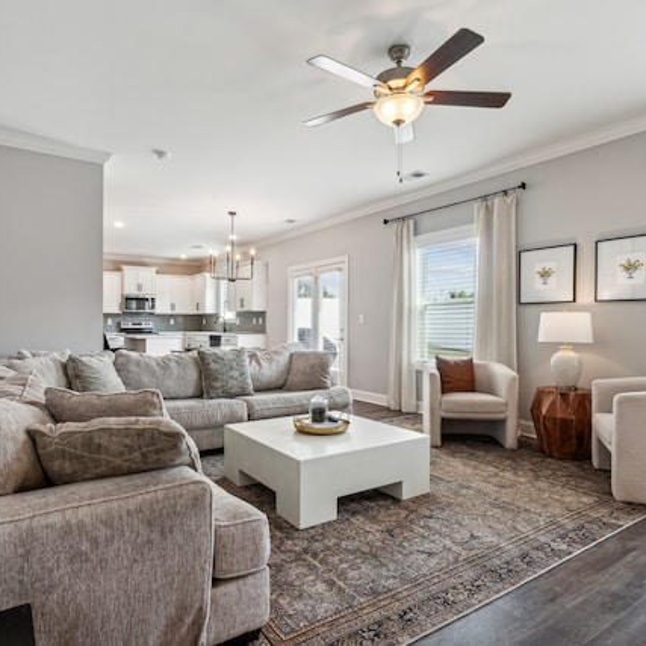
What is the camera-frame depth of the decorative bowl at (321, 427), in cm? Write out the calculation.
Edge pixels: (293, 423), (348, 427)
Physical size across the line of sight ≈ 35.7 cm
Apparent size = √((348 − 293)² + (427 − 423)²) = 55 px
Focal length ≈ 460 px
Distance from the camera = focal length × physical size ÷ apparent size = 460 × 35.7 ÷ 55 = 298.6 cm
